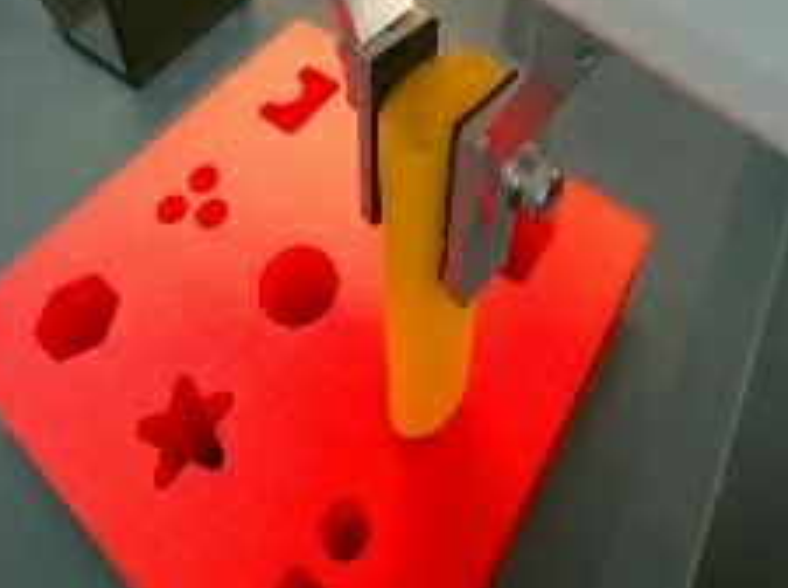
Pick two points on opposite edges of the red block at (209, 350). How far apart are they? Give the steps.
True size ~ 23.2 cm
Edges: (36, 249), (514, 528)
Size in the image = sqrt((514 - 36)**2 + (528 - 249)**2) = 553 px
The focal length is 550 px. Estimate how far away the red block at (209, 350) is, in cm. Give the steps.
Depth = focal length * true size / size in the image = 550 * 23.2 / 553 = 23.1 cm
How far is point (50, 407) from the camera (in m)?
0.216
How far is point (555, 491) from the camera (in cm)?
25.3
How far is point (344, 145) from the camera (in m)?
0.285
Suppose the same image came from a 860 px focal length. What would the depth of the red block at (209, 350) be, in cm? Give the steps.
Depth = focal length * true size / size in the image = 860 * 23.2 / 553 = 36.1 cm
